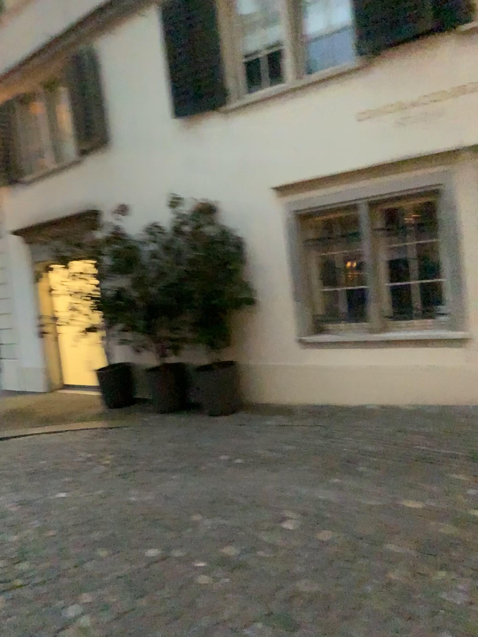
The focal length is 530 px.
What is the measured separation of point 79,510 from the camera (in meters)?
3.62

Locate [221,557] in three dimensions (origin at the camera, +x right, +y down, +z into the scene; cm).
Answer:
(-8, 127, 273)

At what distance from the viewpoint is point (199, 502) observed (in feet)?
11.4

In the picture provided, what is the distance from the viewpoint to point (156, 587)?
2.52 m

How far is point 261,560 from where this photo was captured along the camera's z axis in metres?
2.66

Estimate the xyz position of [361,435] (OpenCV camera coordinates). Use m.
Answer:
(1.04, 1.05, 4.48)

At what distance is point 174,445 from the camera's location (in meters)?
4.82

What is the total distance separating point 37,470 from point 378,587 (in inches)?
130

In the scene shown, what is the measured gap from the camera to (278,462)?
4.03 meters

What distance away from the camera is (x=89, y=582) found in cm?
265

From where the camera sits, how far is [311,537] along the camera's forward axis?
9.26 feet

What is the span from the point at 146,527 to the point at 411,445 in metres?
2.09

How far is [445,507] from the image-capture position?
2979 mm

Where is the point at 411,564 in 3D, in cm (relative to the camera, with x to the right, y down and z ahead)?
(80, 117, 245)

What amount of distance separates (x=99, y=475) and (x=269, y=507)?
1.66 metres
